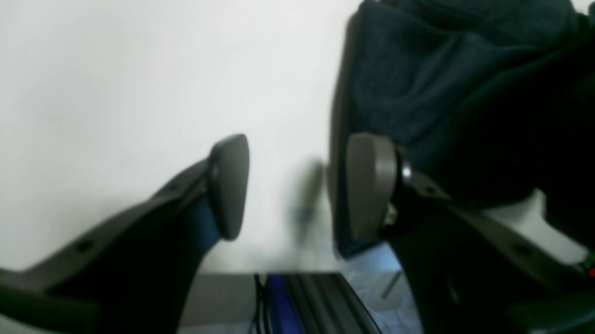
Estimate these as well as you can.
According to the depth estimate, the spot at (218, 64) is 11.6 centimeters from the camera.
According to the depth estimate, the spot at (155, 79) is 11.1 centimeters from the camera.
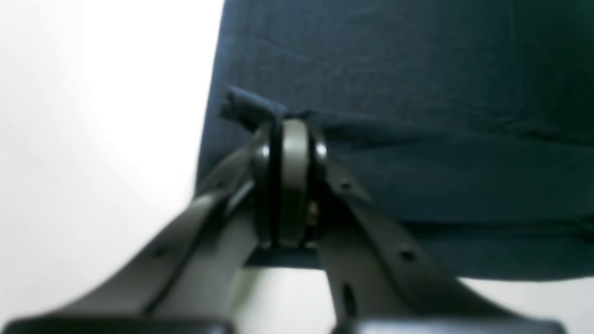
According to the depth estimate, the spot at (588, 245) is 27.2 centimeters from the camera.
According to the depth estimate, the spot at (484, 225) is 24.4 centimeters from the camera.
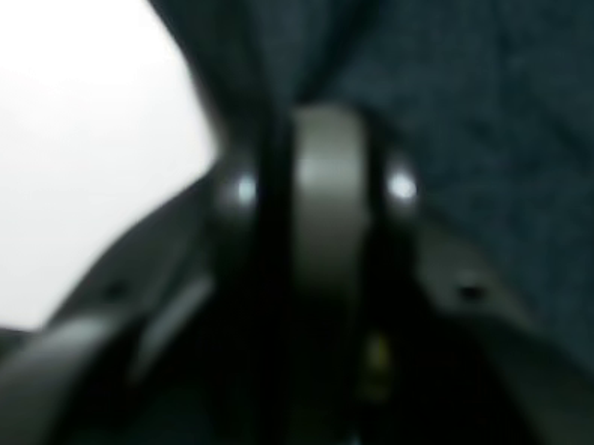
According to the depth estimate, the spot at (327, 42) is 12.2 centimeters from the camera.
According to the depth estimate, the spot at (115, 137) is 11.6 centimeters from the camera.
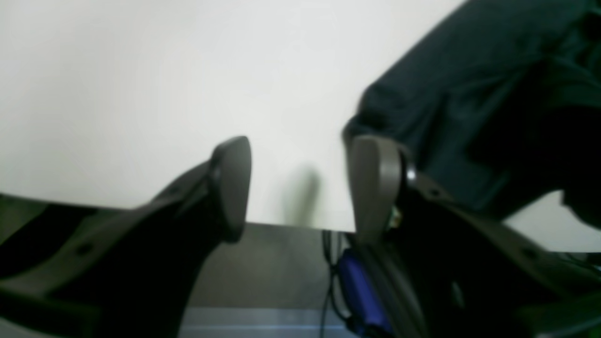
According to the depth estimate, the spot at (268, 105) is 14.7 centimeters from the camera.
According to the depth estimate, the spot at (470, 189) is 19.8 centimeters from the camera.
